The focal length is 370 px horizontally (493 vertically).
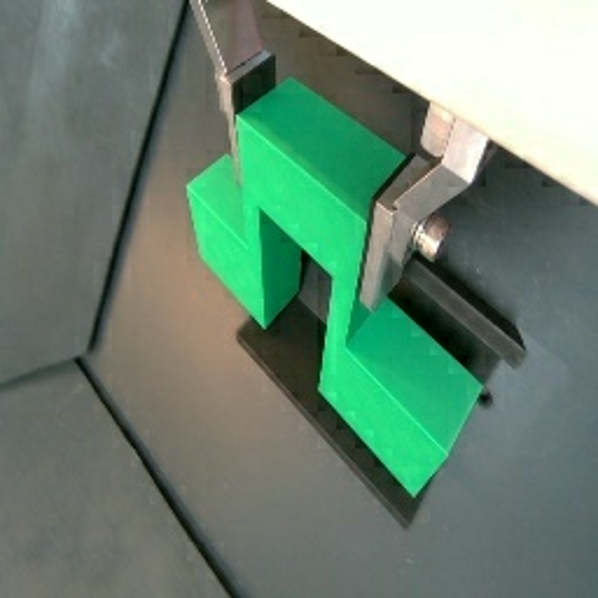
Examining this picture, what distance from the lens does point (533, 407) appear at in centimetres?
18.0

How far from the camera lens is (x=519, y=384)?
18.2 cm

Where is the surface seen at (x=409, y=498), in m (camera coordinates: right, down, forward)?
(0.058, 0.075, 0.180)

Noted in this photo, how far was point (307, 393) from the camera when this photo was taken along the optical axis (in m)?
0.201

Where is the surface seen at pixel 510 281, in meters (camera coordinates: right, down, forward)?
(0.109, -0.006, 0.181)

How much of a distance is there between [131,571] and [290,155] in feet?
0.901

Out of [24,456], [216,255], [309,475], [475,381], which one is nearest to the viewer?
[475,381]

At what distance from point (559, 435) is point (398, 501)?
82mm

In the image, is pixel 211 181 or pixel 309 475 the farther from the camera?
pixel 309 475

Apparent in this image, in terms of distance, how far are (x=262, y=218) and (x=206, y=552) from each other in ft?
0.744

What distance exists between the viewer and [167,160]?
28.4 cm

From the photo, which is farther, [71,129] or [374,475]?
[71,129]

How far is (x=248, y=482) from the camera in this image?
0.873 ft

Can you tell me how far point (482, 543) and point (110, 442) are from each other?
0.289 m

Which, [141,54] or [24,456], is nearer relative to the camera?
[141,54]

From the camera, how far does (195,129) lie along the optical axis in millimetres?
269

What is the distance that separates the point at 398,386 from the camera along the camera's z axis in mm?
149

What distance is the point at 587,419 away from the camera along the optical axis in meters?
0.170

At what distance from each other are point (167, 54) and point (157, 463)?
24.7 centimetres

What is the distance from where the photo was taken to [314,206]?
0.423ft

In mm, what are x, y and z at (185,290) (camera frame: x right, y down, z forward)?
(-83, -4, 283)

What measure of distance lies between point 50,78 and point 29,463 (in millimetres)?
236

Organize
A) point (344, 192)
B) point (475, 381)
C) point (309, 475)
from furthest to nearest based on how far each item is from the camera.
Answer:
point (309, 475), point (475, 381), point (344, 192)
